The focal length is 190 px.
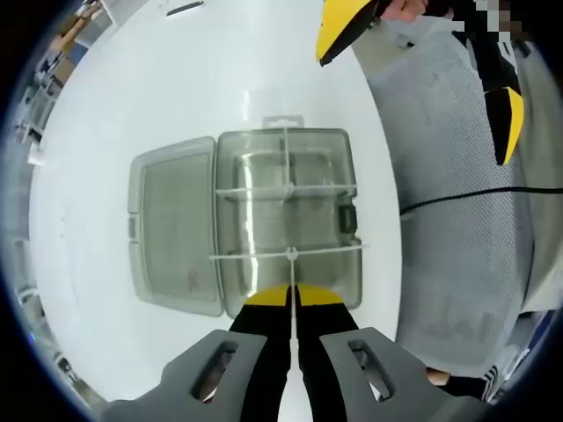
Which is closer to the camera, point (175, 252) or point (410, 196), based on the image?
point (175, 252)

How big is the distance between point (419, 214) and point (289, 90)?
0.771ft

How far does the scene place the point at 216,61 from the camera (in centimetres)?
20.9

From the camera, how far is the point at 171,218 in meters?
0.164

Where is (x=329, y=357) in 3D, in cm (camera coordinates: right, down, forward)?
(1.3, 4.9, 4.5)

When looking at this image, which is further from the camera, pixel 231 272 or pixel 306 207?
pixel 306 207

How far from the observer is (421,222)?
20.1 centimetres

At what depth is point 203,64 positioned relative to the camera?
0.207 metres

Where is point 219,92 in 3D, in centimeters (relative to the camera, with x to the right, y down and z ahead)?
(-9.3, -14.8, 20.2)

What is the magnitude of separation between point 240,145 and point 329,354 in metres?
0.169

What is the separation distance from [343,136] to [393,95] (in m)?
0.147

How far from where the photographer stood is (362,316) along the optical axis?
0.598 feet

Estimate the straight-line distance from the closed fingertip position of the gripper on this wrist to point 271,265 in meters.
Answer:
0.061

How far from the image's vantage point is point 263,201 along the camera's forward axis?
0.190m

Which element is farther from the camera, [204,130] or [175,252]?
[204,130]

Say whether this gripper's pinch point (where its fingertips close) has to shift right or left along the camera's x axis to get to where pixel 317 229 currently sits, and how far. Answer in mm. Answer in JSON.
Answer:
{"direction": "right", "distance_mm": 31}

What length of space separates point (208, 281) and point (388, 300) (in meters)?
0.206

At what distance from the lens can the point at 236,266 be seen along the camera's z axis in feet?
0.572

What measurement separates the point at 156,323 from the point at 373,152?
357 mm

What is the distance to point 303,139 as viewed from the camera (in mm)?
170

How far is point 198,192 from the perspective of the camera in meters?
0.165

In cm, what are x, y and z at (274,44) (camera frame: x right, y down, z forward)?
(-2.6, -26.3, 22.1)

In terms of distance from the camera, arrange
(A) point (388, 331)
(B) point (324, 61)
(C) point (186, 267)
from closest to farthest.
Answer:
(B) point (324, 61) < (C) point (186, 267) < (A) point (388, 331)

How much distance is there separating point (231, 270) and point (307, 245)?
0.079 meters

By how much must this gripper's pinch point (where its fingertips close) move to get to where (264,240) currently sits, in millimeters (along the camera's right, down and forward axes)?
(-23, -15, 61)

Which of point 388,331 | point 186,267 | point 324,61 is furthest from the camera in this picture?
point 388,331

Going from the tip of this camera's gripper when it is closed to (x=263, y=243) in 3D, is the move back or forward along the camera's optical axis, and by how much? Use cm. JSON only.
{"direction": "forward", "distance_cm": 6.0}
